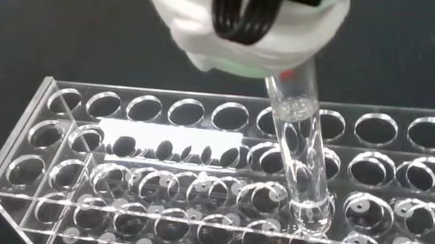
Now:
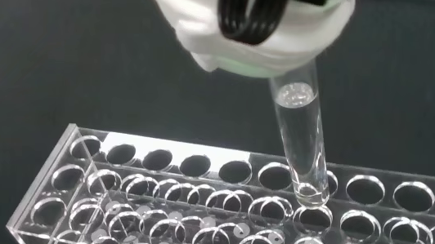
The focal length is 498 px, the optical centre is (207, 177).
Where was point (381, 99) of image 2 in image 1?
[384, 43]
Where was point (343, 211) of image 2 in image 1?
[351, 155]
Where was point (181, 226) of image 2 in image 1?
[173, 183]
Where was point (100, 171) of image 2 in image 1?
[82, 128]
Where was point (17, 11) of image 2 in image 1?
out of view
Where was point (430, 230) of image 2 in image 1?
out of view
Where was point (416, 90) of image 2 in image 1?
[421, 33]
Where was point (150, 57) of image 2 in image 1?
[134, 13]
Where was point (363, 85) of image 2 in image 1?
[364, 30]
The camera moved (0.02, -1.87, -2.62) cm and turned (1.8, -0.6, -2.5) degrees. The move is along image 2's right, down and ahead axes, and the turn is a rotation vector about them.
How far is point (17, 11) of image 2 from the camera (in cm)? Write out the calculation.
In image 1: out of view, so can't triangulate
Depth by eye ~ 53.0 cm
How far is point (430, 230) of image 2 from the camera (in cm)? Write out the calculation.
In image 1: out of view, so can't triangulate
Depth by eye ~ 25.5 cm
